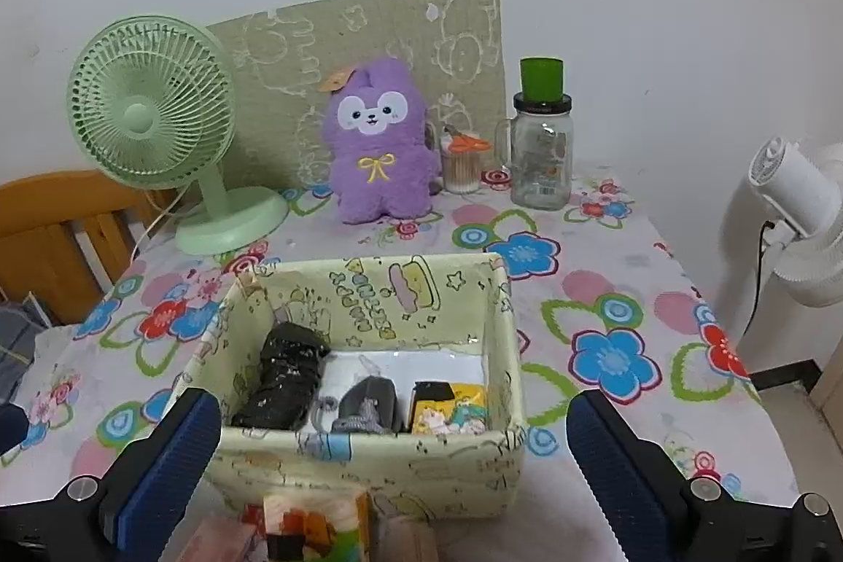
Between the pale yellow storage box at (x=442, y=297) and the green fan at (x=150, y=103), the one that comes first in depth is the pale yellow storage box.
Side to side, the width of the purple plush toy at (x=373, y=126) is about 5 inches.
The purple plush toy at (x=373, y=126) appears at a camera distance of 21 inches.
